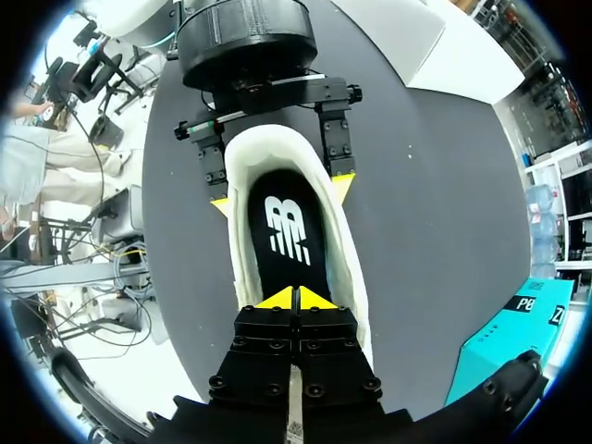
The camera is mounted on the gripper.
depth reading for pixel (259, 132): 8 cm
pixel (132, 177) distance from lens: 100 cm
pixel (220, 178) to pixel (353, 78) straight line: 23 cm
